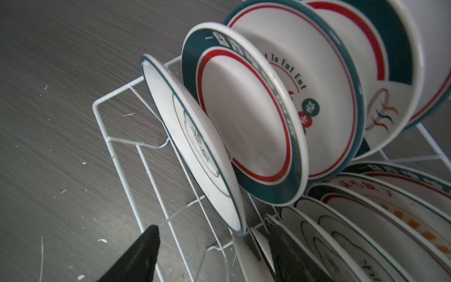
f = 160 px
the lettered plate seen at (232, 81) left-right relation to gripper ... right
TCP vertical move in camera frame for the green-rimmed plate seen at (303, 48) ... up
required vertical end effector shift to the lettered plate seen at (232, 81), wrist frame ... 0.07 m up
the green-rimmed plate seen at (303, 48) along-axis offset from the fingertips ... 0.10 m
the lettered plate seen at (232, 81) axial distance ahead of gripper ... 0.10 m
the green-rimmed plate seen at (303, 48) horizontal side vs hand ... right
